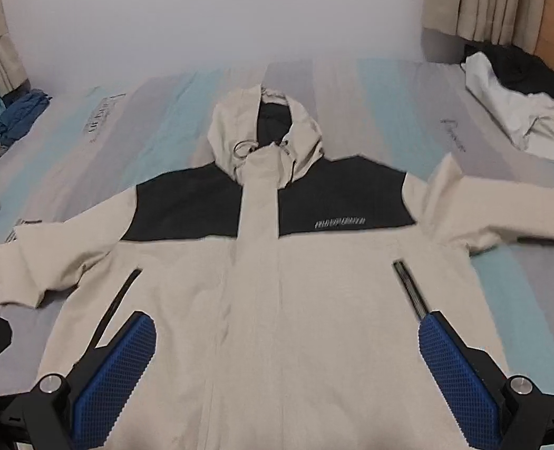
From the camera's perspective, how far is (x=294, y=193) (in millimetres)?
536

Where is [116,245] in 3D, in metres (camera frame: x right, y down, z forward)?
(-0.256, 0.033, 0.472)

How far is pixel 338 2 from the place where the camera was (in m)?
0.860

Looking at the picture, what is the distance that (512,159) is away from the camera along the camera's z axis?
0.600 m

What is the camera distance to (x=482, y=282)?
0.366m

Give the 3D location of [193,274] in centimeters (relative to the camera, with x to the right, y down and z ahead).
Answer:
(-11.1, 6.5, 42.2)

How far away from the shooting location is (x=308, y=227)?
47.3 cm

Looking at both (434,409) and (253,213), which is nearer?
(434,409)

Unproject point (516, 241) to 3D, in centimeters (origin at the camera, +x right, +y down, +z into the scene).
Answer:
(37.3, 2.5, 40.8)

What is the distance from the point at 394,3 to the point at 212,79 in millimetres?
660

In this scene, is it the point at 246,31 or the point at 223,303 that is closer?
the point at 223,303

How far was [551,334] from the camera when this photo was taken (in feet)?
0.937

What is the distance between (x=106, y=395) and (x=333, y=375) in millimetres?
272

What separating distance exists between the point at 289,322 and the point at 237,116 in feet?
1.581

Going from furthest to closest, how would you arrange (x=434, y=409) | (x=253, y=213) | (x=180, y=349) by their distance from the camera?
(x=253, y=213), (x=180, y=349), (x=434, y=409)

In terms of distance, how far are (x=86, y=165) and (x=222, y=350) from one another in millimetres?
623

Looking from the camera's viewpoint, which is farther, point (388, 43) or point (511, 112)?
point (388, 43)

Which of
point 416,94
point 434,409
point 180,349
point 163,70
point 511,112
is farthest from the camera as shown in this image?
point 163,70

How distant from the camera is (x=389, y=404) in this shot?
0.268 metres

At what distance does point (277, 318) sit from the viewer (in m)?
0.358

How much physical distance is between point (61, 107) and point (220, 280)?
1046 millimetres

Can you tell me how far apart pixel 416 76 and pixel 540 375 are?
0.903 meters

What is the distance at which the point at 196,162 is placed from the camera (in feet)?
2.166
